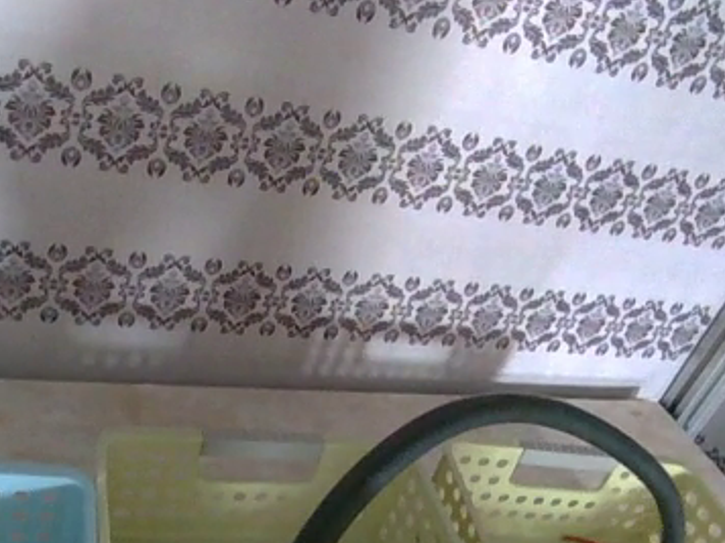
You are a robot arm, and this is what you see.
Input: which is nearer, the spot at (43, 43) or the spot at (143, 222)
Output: The spot at (43, 43).
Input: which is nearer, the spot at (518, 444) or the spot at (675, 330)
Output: The spot at (518, 444).
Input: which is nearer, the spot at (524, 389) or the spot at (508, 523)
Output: The spot at (508, 523).
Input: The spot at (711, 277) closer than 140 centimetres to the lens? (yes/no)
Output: Yes.
